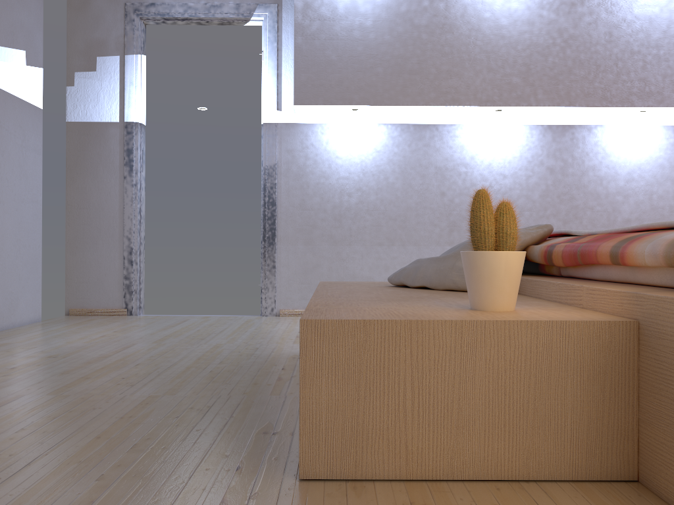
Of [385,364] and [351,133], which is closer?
[385,364]

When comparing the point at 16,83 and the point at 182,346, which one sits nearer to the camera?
the point at 182,346

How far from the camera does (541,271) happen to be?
6.55 ft

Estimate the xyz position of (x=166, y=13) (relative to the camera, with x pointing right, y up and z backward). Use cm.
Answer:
(-115, 161, -394)

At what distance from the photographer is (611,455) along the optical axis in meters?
1.10

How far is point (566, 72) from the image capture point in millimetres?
3731

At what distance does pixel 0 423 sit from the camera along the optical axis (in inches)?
57.5

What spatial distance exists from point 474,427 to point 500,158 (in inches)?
123

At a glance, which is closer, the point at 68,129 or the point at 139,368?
the point at 139,368

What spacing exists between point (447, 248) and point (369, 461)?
2.95 m

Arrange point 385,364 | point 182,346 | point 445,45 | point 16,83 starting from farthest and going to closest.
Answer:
point 445,45
point 16,83
point 182,346
point 385,364

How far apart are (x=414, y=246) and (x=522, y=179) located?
858mm

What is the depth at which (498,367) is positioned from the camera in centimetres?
111

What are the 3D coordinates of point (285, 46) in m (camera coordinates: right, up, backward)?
(-0.35, 1.39, -3.95)

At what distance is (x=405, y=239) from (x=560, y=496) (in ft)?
9.71

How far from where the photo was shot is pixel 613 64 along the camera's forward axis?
373cm

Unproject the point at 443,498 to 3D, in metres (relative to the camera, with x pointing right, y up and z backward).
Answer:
(0.19, -0.43, -1.03)

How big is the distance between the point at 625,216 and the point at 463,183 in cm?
112

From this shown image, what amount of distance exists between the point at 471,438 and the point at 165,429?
0.74 m

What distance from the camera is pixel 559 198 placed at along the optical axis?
3.95 meters

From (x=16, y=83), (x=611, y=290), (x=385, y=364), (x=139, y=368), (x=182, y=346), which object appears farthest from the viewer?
(x=16, y=83)

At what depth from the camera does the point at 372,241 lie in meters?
3.94

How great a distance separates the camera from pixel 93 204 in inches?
155
